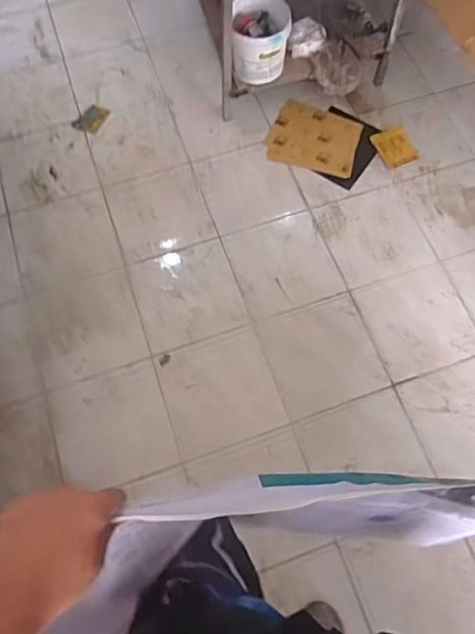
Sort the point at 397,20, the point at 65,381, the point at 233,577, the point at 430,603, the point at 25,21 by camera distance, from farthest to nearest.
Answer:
the point at 25,21 → the point at 397,20 → the point at 65,381 → the point at 430,603 → the point at 233,577

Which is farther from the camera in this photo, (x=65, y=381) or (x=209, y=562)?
(x=65, y=381)

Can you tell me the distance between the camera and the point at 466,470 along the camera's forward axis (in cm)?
139.1

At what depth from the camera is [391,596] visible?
128.4 centimetres

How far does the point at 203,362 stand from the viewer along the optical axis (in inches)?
58.44

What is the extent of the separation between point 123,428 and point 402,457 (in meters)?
0.727

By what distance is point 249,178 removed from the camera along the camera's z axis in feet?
5.656

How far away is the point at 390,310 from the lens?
153.6cm

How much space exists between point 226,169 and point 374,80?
629mm

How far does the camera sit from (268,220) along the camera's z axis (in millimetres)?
1656

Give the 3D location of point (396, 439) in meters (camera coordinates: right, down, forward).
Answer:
(0.416, 0.319, 1.418)

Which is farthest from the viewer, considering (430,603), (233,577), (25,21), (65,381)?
(25,21)

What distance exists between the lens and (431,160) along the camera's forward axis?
69.10 inches

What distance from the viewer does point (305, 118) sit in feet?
5.931

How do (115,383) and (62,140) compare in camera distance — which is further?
(62,140)

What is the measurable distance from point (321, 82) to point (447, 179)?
52.4cm

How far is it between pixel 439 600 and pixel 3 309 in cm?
134.6

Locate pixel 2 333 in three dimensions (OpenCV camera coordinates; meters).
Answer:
(-0.652, 0.044, 1.511)

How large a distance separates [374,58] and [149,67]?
0.789 m

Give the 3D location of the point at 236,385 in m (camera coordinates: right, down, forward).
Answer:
(-0.002, 0.182, 1.459)

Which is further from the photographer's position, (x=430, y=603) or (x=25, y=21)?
(x=25, y=21)

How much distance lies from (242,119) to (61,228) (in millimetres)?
700

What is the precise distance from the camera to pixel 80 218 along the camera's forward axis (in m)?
1.660
